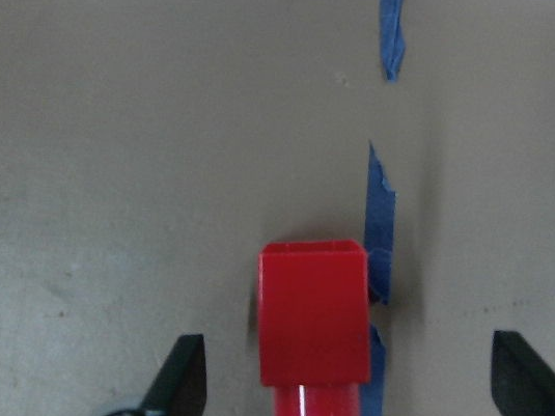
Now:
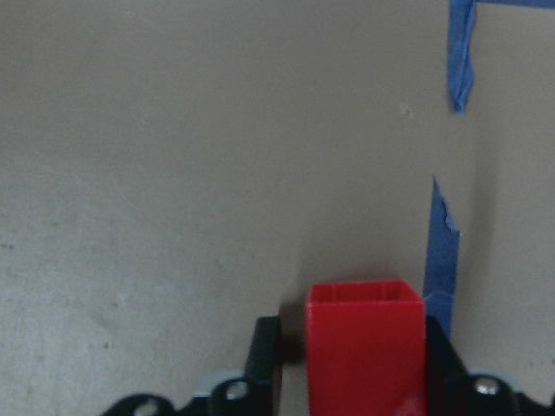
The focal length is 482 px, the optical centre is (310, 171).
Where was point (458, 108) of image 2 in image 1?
[390, 76]
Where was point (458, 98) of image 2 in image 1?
[390, 67]
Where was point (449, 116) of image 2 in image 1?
[383, 84]
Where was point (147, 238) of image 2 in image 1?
[98, 209]
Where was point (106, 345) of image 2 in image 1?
[61, 314]
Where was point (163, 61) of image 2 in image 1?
[107, 38]
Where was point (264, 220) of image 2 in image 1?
[210, 188]
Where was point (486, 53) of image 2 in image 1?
[416, 24]
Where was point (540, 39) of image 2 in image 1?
[466, 10]
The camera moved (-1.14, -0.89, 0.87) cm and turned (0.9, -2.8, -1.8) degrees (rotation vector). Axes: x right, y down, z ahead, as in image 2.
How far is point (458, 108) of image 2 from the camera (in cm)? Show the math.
Match in image 1: (390, 76)
Lens distortion: small
Without the rotation = (390, 76) rotated by (-0.9, 2.8, 1.8) degrees = (417, 86)
Shift in x = 417 - 458 = -41 px
Pixels from centre = 417 - 310 = 107 px
Depth = (focal length * move right - pixels from centre * move ahead) / shift = (482 * (-1.14) - 107 * 0.87) / (-41) = (-549.48 - 93.09) / (-41) = -642.57 / (-41) = 15.7 cm
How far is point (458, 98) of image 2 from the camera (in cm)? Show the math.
Match in image 1: (390, 67)
Lens distortion: small
Without the rotation = (390, 67) rotated by (-0.9, 2.8, 1.8) degrees = (417, 77)
Shift in x = 417 - 458 = -41 px
Pixels from centre = 417 - 310 = 107 px
Depth = (focal length * move right - pixels from centre * move ahead) / shift = (482 * (-1.14) - 107 * 0.87) / (-41) = (-549.48 - 93.09) / (-41) = -642.57 / (-41) = 15.7 cm
